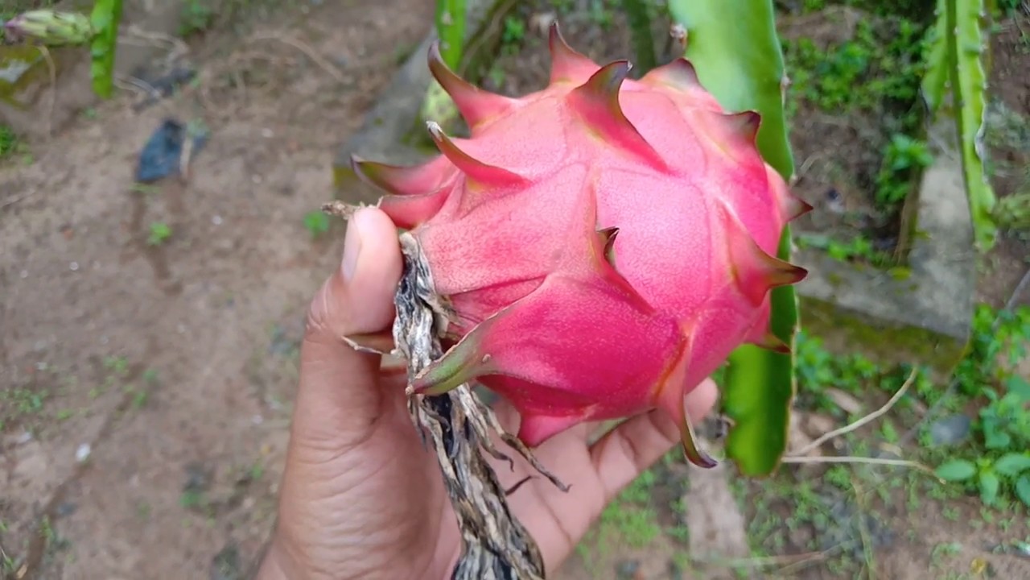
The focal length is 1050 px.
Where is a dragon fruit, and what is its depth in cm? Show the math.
Location: (593, 242)
Endpoints: (380, 208), (804, 270)
Span in pixels = sqrt((804 - 380)^2 + (270 - 208)^2) = 429 px
Actual span ≈ 11.5 cm
Depth = focal length * actual span / span in pixels = 1050 * 11.5 / 429 = 28.1 cm
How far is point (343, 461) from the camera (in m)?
0.372
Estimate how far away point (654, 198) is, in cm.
27.8
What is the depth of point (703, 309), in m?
0.282
